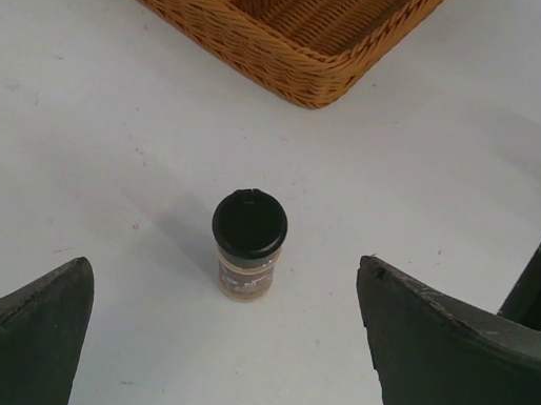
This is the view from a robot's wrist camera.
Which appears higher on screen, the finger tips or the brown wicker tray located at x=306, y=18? The brown wicker tray located at x=306, y=18
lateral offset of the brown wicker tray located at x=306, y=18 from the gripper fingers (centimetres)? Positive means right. 7.7
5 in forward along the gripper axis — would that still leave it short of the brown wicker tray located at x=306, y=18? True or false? True
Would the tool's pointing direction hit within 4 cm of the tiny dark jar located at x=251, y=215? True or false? False
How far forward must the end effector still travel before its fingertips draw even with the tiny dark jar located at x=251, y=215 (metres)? 0.074
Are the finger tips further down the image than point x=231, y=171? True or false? True
